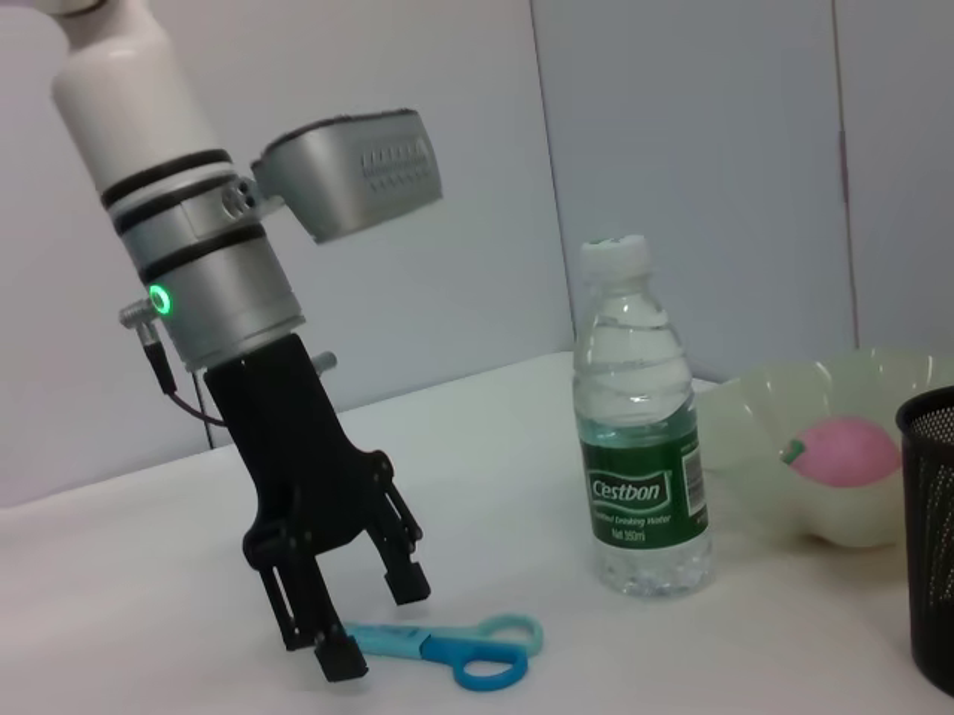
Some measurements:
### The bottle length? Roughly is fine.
18cm

